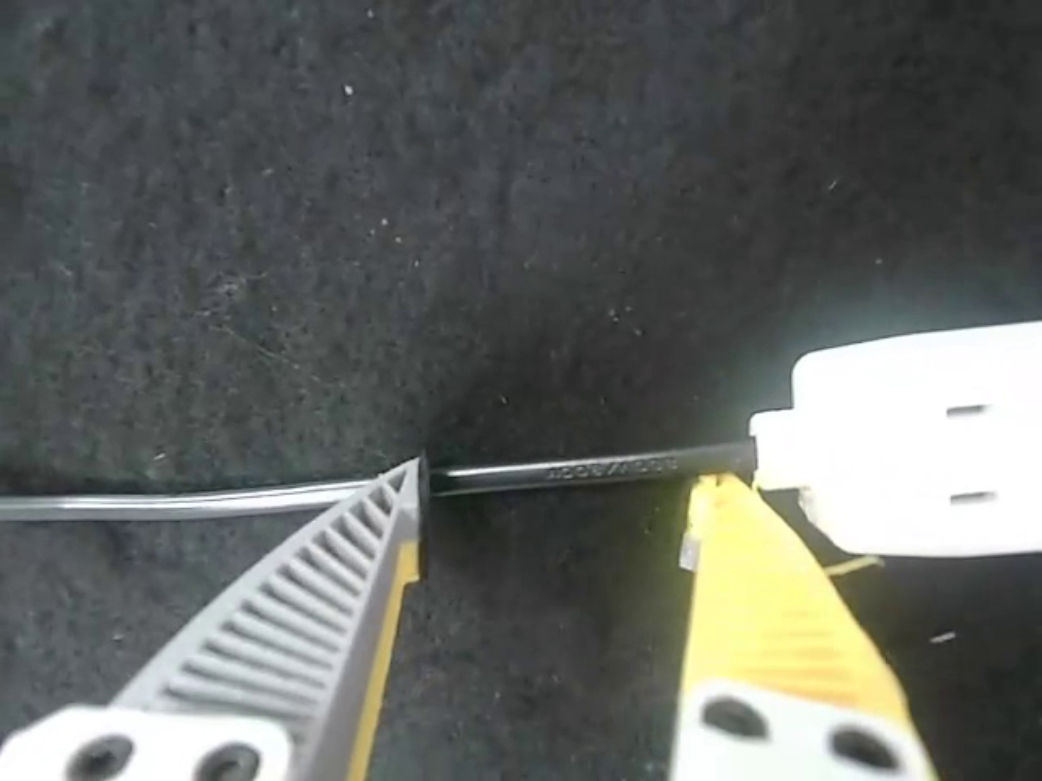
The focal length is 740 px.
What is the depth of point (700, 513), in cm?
10.9
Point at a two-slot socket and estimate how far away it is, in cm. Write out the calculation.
Location: (910, 440)
Edge pixels: (895, 337), (895, 555)
Size in pixels = 555 - 337 = 218 px
Physical size ~ 3.0 cm
Distance from the camera = focal length * physical size / size in pixels = 740 * 3.0 / 218 = 10.2 cm
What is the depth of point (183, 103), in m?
0.117
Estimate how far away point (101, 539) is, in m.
0.130
